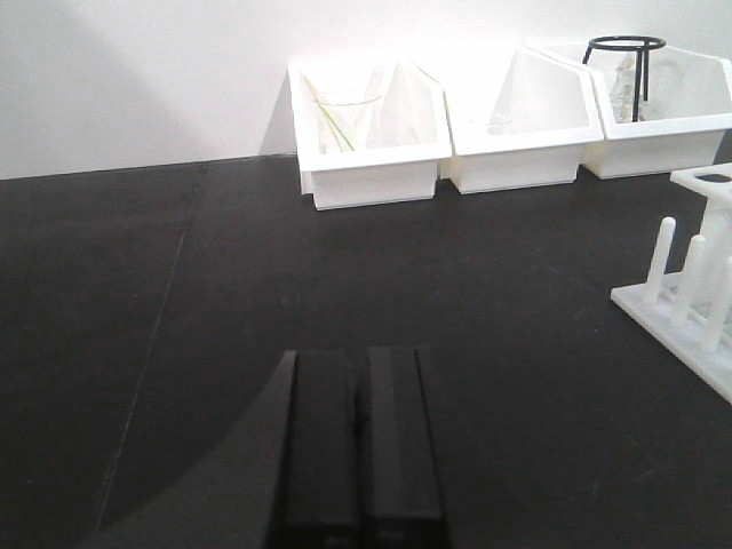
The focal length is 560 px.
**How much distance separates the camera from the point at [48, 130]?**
74.1 centimetres

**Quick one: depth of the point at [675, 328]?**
38.3 centimetres

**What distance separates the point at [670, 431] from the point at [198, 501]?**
32.3 centimetres

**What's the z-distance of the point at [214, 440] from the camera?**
32.3 centimetres

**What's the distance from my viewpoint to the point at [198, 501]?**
6.8 centimetres

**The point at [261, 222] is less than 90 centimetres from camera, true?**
Yes

